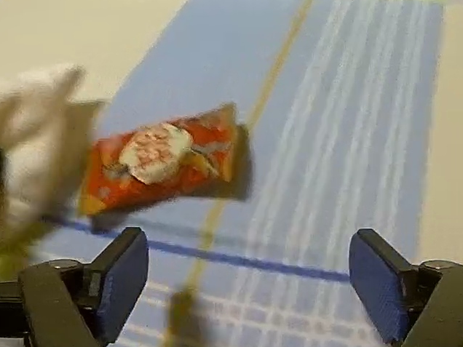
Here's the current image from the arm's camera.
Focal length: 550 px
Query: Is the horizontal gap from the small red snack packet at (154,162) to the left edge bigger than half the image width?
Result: no
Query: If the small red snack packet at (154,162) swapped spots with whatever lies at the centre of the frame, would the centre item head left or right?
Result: left
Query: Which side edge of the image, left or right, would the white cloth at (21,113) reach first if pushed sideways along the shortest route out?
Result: left
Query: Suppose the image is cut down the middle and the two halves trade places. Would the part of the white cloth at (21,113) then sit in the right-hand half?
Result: yes
